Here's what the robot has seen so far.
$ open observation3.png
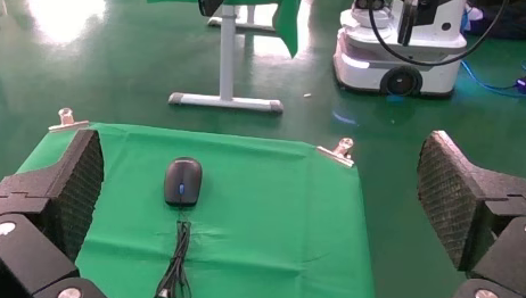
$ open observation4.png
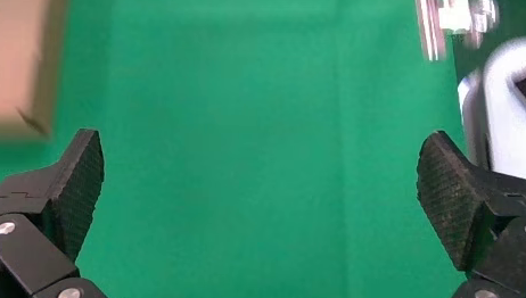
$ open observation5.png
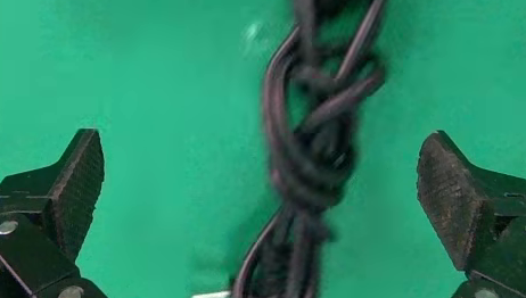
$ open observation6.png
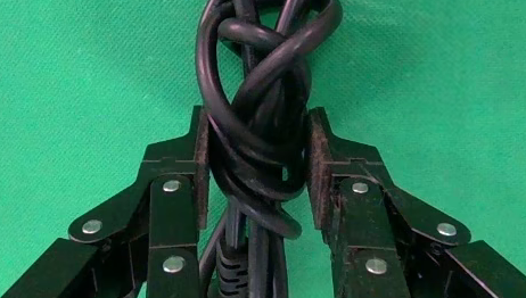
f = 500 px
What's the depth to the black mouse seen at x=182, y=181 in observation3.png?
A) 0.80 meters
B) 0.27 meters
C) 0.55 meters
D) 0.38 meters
A) 0.80 meters
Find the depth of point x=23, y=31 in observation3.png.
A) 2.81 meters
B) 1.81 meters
A) 2.81 meters
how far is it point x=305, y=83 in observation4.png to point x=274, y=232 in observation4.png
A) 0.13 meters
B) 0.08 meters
A) 0.13 meters
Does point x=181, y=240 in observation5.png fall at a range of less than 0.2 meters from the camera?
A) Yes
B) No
B) No
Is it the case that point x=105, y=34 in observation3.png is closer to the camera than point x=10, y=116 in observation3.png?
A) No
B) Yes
A) No
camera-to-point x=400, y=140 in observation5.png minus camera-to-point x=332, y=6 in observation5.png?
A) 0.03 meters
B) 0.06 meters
A) 0.03 meters
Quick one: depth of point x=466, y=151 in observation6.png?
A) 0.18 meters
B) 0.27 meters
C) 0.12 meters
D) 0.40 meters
A) 0.18 meters
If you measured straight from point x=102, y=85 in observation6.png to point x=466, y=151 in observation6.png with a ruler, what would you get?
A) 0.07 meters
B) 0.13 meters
B) 0.13 meters
